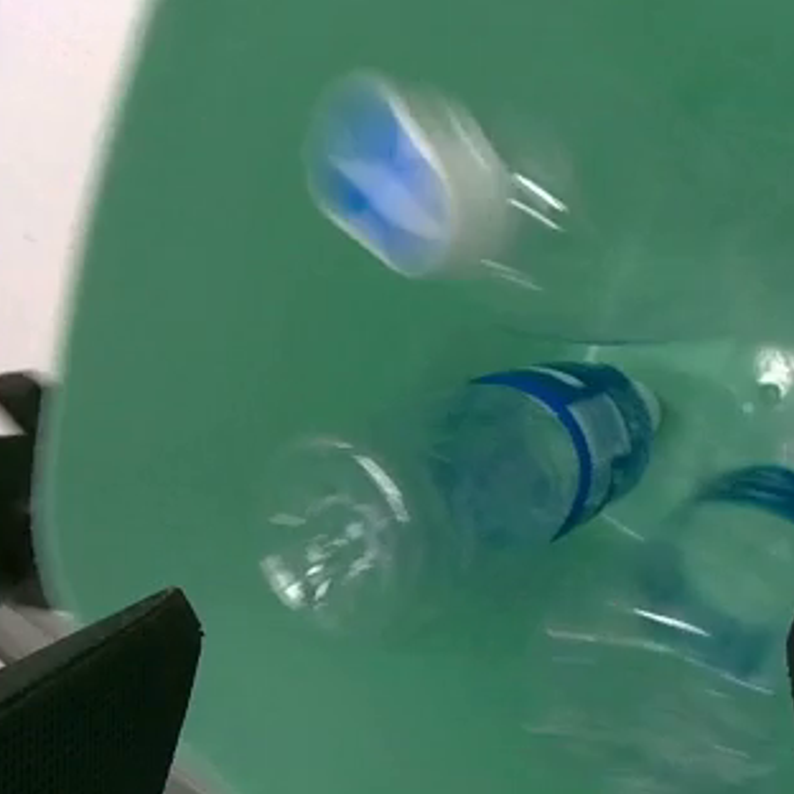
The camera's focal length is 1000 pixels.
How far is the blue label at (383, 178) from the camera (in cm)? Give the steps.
Real size ≈ 3.0 cm
Edges: (325, 213), (428, 152)
Apparent size = √((428 − 325)² + (213 − 152)²) = 120 px
Distance from the camera = focal length × real size / apparent size = 1000 × 3.0 / 120 = 25.0 cm
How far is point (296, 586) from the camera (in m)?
0.286
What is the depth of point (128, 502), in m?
0.253
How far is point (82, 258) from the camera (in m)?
0.237
